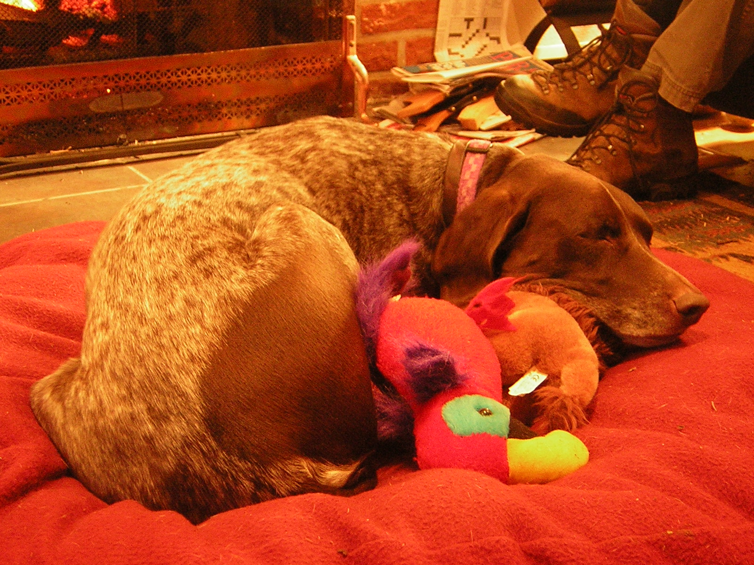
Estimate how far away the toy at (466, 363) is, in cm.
109.0
